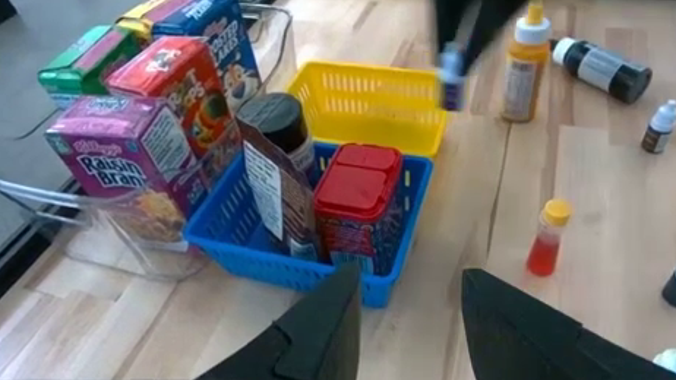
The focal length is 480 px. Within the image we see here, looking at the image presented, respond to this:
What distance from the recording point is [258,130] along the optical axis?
11.31 inches

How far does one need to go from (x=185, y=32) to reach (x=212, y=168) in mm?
110

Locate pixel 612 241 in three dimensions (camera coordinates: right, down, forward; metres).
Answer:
(0.207, 0.039, 0.342)

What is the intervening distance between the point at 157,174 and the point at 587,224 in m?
0.317

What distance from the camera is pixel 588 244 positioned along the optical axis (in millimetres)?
344

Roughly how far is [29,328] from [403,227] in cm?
28.6

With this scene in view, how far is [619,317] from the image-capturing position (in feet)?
0.986

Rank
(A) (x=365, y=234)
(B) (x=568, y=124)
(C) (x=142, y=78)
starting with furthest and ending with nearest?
1. (B) (x=568, y=124)
2. (C) (x=142, y=78)
3. (A) (x=365, y=234)

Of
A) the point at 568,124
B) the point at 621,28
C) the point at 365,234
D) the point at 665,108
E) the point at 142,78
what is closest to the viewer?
the point at 365,234

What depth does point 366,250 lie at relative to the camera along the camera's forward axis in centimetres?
30.7

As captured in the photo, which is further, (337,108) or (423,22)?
(423,22)

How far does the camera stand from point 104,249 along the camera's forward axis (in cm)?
40.3

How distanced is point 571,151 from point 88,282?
42.2 centimetres

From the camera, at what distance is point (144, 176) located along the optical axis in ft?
1.051

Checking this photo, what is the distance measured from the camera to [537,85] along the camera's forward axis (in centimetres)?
42.2

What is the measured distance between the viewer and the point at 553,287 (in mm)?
324

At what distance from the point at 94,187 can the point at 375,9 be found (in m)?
0.452

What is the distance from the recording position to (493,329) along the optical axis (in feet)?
0.272

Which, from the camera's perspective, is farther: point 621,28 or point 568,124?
point 621,28

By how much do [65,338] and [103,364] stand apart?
42 mm

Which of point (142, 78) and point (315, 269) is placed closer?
point (315, 269)

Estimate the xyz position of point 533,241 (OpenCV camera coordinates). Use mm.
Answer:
(150, 40, 354)

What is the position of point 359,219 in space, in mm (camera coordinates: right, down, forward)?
(13, 18, 287)
